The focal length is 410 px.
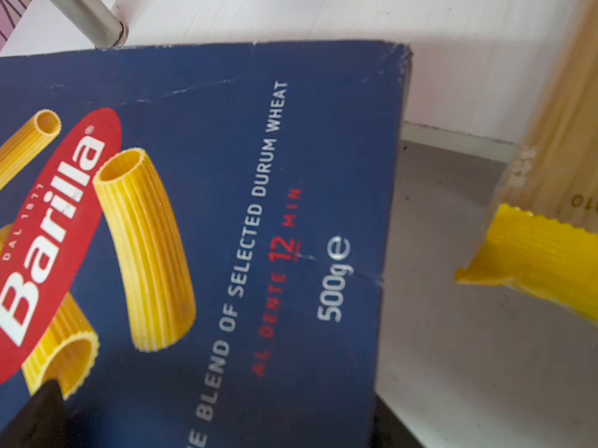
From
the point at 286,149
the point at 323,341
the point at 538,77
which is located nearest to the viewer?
the point at 323,341

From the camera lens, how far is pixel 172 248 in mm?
105

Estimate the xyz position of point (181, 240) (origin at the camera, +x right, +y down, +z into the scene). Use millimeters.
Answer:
(-31, 4, 106)

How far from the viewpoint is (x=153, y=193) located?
0.372 ft

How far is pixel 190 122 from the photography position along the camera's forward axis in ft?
0.41

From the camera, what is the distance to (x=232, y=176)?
0.367 feet

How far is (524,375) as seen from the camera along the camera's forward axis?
212 mm

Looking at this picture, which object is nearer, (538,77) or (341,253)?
(341,253)

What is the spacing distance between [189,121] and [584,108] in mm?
127

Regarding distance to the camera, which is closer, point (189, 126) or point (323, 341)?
point (323, 341)

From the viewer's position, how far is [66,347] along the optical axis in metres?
0.10

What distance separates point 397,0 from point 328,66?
0.11 metres

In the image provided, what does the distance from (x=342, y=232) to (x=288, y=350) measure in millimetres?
27

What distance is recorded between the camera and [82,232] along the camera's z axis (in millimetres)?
112

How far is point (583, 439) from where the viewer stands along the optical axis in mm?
204

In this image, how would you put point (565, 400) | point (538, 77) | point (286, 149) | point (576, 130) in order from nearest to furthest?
point (286, 149), point (576, 130), point (538, 77), point (565, 400)

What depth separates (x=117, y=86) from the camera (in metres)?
0.14

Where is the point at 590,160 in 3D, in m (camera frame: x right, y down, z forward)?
(0.083, -0.020, 0.147)

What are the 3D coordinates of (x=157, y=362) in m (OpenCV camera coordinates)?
(-0.033, 0.030, 0.094)

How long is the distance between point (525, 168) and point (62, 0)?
257 mm

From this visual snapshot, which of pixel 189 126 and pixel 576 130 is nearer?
pixel 189 126

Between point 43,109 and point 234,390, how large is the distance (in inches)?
4.86
